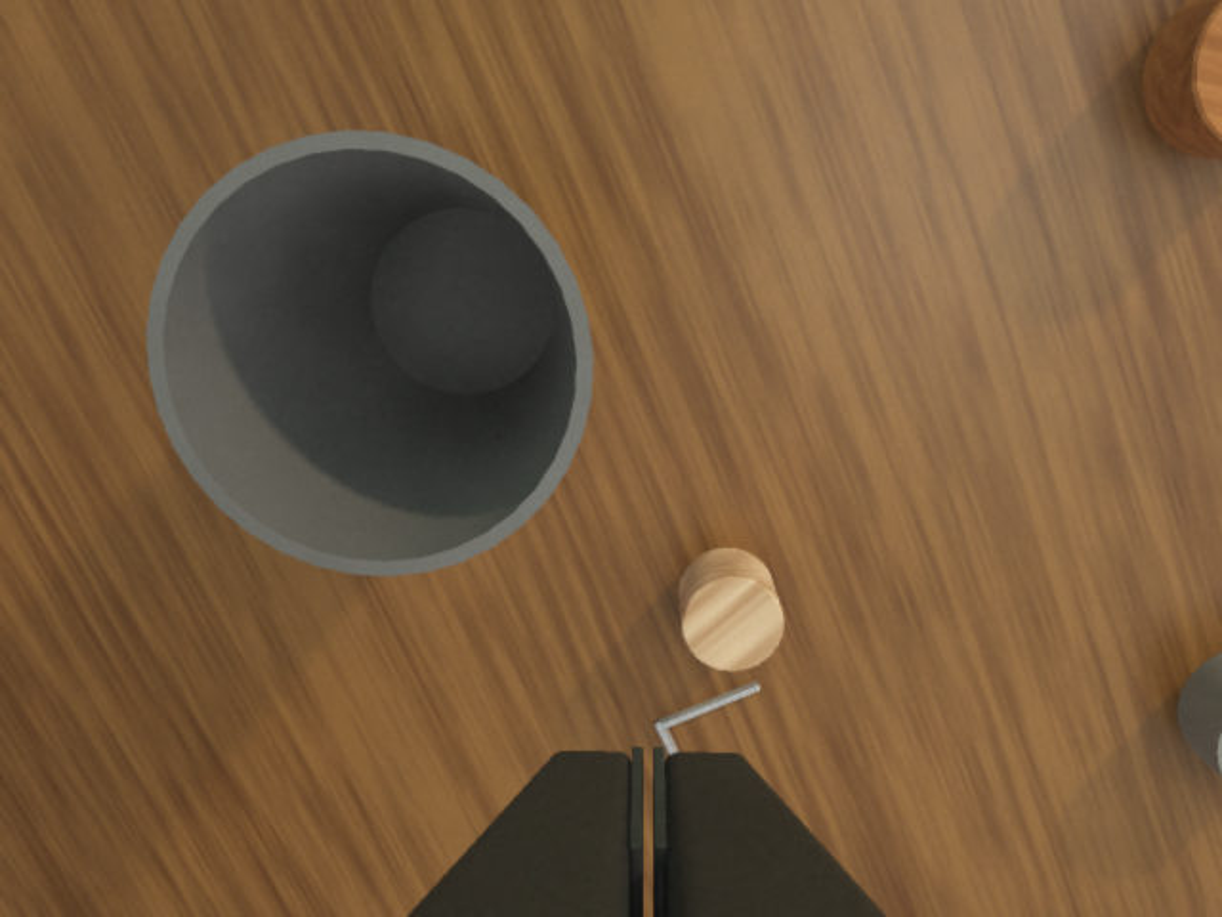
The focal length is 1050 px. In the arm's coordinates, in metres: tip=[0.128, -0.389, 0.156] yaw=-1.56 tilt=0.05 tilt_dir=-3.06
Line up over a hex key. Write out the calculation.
Hex key: at (697, 711)
Going straight down, the gripper lands at: (645, 380)
Offset right in the image ~ 0.016 m
Offset up in the image ~ -0.100 m
Image right, in the arm's axes = (cos(yaw), sin(yaw)) = (cos(-1.56), sin(-1.56)) = (0.011, -1.000)
Image up, in the arm's axes = (-sin(yaw), cos(yaw)) = (1.000, 0.011)
Move = offset right * image right + offset up * image up = 0.016 * (0.011, -1.000) + (-0.100) * (1.000, 0.011) = (-0.100, -0.017) m
Goal = tip + move = (0.128, -0.389) + (-0.100, -0.017) = (0.028, -0.406) m
Length of the move = sqrt((-0.100)**2 + (-0.017)**2) = 0.101 m
Lined up before moving (within 0.02 m)? 0.101 >= 0.02, so no
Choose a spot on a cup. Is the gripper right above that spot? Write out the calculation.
Cup: at (369, 352)
Going straight down, the gripper lands at: (645, 380)
Offset right in the image ~ -0.074 m
Offset up in the image ~ 0.011 m
Image right, in the arm's axes = (cos(yaw), sin(yaw)) = (cos(-1.56), sin(-1.56)) = (0.011, -1.000)
Image up, in the arm's axes = (-sin(yaw), cos(yaw)) = (1.000, 0.011)
Move = offset right * image right + offset up * image up = -0.074 * (0.011, -1.000) + 0.011 * (1.000, 0.011) = (0.010, 0.074) m
Goal = tip + move = (0.128, -0.389) + (0.010, 0.074) = (0.138, -0.315) m
Length of the move = sqrt(0.010**2 + 0.074**2) = 0.075 m
Lined up (within 0.02 m)? 0.075 >= 0.02, so no
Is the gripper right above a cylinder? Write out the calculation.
Cylinder: at (730, 610)
Going straight down, the gripper lands at: (645, 380)
Offset right in the image ~ 0.022 m
Offset up in the image ~ -0.058 m
Image right, in the arm's axes = (cos(yaw), sin(yaw)) = (cos(-1.56), sin(-1.56)) = (0.011, -1.000)
Image up, in the arm's axes = (-sin(yaw), cos(yaw)) = (1.000, 0.011)
Move = offset right * image right + offset up * image up = 0.022 * (0.011, -1.000) + (-0.058) * (1.000, 0.011) = (-0.058, -0.023) m
Goal = tip + move = (0.128, -0.389) + (-0.058, -0.023) = (0.070, -0.412) m
Length of the move = sqrt((-0.058)**2 + (-0.023)**2) = 0.062 m
Lined up (within 0.02 m)? 0.062 >= 0.02, so no
